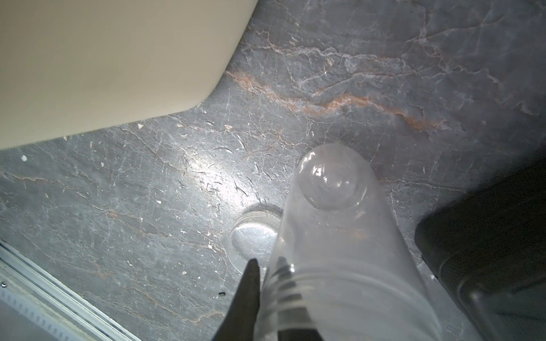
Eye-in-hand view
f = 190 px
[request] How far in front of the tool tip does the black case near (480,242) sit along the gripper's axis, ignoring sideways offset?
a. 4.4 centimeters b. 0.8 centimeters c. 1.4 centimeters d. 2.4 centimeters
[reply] d.
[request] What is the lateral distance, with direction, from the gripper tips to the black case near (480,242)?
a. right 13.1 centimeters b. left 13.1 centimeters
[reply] a.
